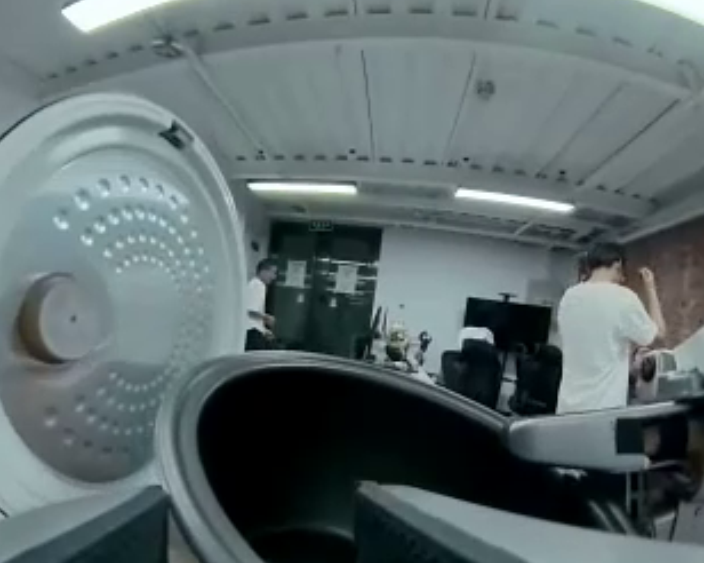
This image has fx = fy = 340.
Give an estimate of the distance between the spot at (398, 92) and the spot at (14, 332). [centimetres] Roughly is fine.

Just about 295 centimetres.

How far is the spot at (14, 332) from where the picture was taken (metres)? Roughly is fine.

It's 0.10 metres away.

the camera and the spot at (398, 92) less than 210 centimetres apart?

no

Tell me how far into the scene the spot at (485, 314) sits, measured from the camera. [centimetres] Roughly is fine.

I'd say 482 centimetres.

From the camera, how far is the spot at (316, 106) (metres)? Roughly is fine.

Maybe 2.83 metres.

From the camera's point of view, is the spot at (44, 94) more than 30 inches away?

yes

